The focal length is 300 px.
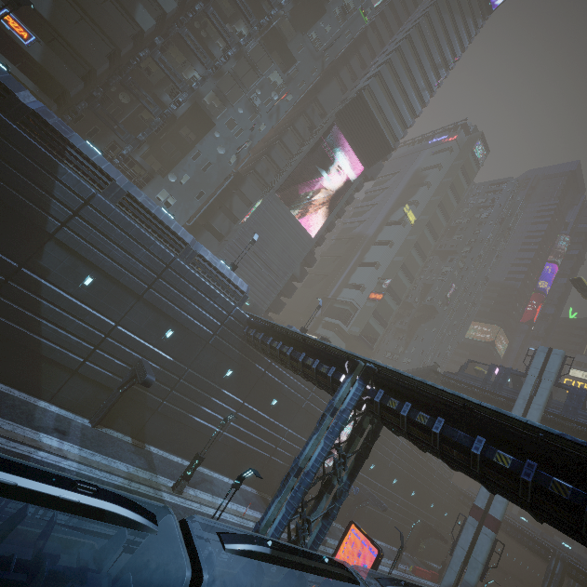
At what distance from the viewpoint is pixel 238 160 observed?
3596cm

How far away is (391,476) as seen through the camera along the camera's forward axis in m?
38.9

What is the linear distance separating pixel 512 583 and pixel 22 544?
337 ft

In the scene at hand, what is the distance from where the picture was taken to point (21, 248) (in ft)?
55.8

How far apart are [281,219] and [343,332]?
2941 centimetres

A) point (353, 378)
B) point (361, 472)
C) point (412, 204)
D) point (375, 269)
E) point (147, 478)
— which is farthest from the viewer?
point (412, 204)

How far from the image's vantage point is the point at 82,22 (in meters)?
24.8

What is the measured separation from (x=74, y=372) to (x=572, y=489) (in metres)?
24.2

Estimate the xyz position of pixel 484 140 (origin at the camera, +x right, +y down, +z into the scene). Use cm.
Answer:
(4669, -3751, 7294)

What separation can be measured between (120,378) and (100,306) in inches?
202

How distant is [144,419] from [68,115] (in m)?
25.9

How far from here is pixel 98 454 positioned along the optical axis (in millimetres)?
16892

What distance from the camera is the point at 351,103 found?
40123 mm

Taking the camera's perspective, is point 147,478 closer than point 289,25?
Yes

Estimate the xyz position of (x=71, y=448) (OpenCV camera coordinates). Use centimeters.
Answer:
(-1184, 828, 1583)

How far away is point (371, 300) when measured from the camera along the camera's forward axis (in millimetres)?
59575

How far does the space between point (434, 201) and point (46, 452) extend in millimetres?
73610

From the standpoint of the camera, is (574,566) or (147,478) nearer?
(147,478)

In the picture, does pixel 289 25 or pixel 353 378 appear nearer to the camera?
pixel 353 378

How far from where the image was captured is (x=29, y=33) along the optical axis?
22866mm

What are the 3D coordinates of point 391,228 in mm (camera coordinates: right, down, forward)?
(21552, -14307, 65613)

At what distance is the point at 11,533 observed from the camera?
6043 mm

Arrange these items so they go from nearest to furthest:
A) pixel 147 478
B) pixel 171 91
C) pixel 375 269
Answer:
pixel 147 478 → pixel 171 91 → pixel 375 269
